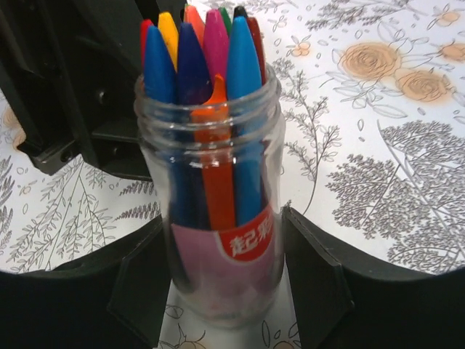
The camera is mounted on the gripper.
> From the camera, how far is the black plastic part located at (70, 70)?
3.9 inches
